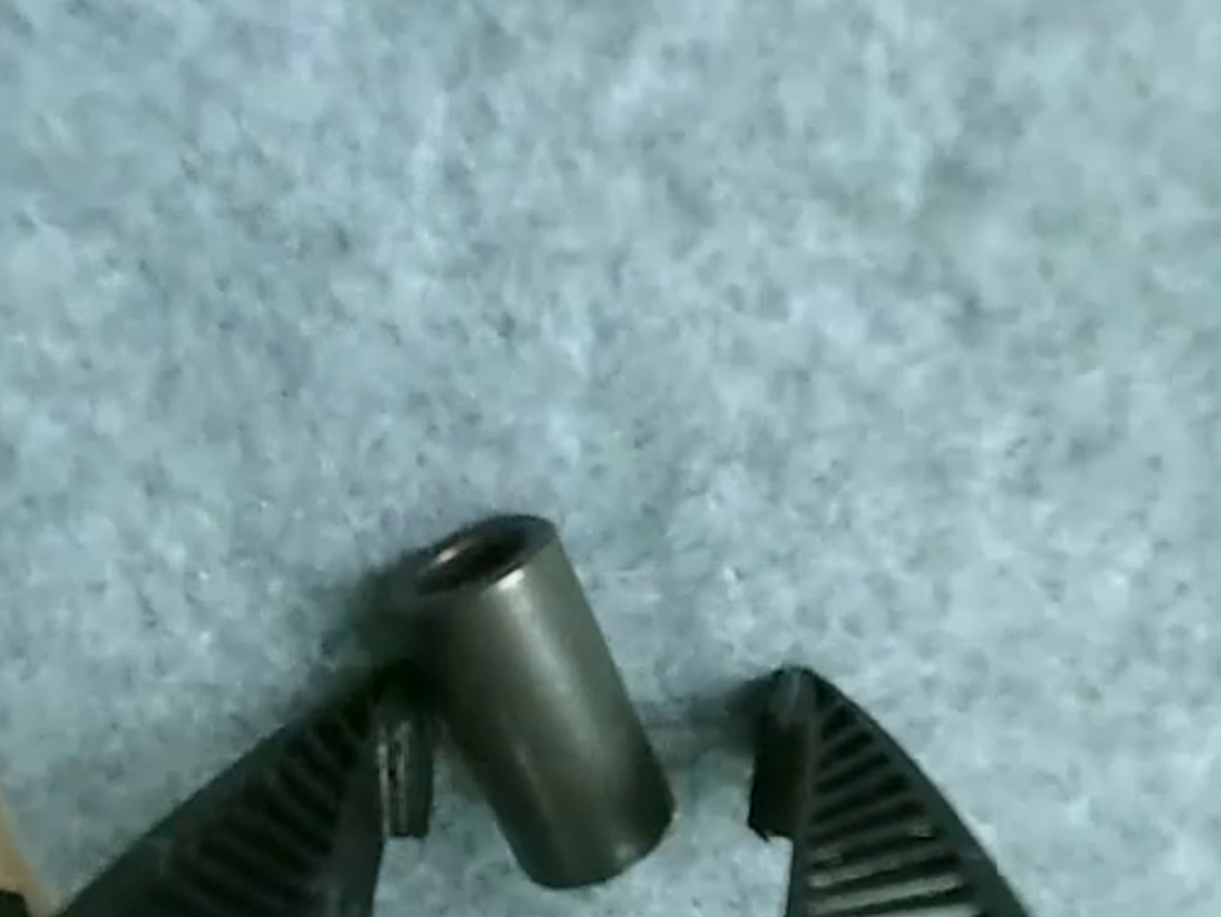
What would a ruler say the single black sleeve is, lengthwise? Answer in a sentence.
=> I make the single black sleeve about 37 mm.
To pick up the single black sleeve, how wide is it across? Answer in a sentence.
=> My estimate is 17 mm.
